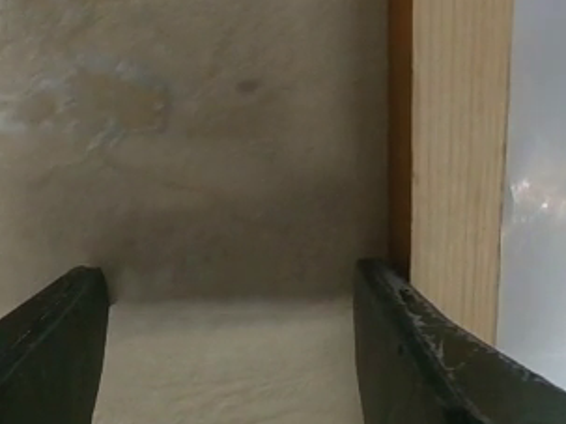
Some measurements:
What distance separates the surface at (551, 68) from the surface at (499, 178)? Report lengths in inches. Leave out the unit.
0.9
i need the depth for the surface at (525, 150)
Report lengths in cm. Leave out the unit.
14.5
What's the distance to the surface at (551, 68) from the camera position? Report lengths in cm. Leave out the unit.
13.9
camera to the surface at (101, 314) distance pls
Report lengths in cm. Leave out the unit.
13.7
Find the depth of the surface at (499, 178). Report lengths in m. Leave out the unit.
0.132
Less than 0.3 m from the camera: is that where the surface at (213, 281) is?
Yes.
